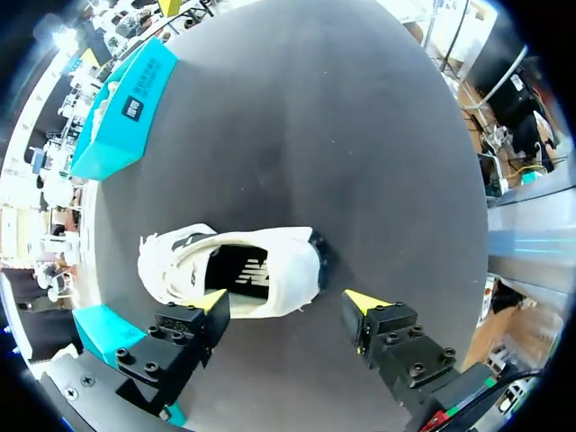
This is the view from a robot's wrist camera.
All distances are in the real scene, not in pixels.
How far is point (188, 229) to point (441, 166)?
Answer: 14.6 inches.
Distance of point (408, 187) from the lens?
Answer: 8.1 inches.
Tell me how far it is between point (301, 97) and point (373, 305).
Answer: 11.2 inches.
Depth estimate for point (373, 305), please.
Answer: 3.0 inches.
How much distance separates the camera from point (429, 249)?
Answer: 7.6 inches.
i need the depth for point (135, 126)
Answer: 11.3 inches.
